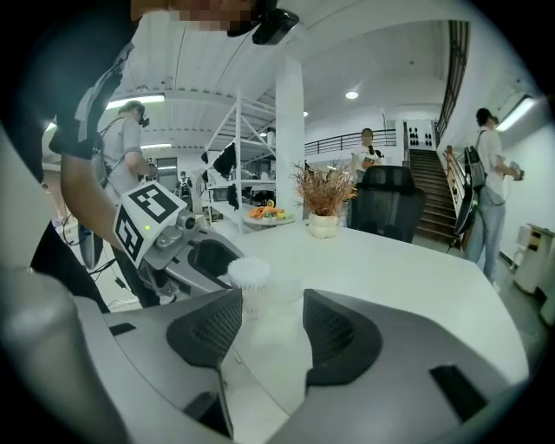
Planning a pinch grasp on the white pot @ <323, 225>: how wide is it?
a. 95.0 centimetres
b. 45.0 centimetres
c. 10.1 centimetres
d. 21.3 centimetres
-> c
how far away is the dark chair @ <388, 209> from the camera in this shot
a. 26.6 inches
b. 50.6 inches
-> a
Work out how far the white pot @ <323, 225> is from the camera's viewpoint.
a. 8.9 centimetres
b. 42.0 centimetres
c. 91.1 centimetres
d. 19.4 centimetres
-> b
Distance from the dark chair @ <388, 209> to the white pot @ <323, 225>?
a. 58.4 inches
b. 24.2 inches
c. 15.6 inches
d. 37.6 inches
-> b
